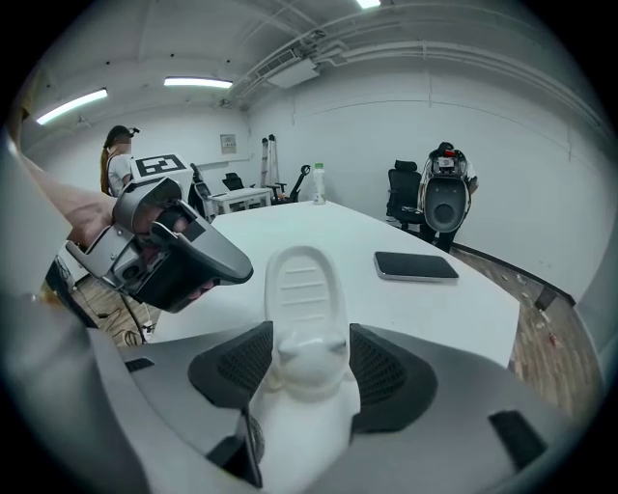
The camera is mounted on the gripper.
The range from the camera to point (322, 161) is 255.0 centimeters.
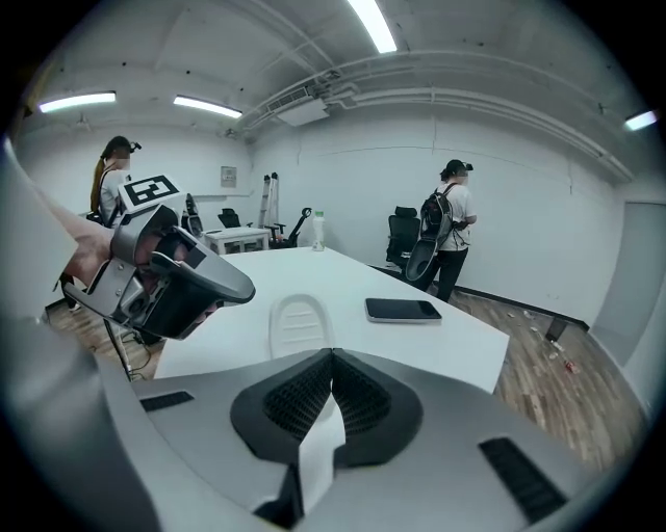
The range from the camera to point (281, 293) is 39.2 centimeters.
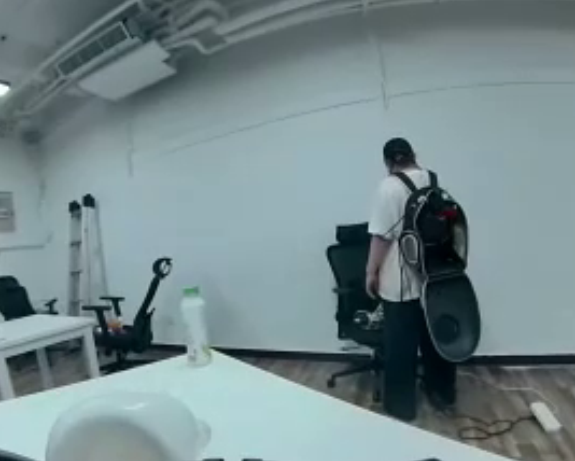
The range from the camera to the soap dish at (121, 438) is 12.7 centimeters.
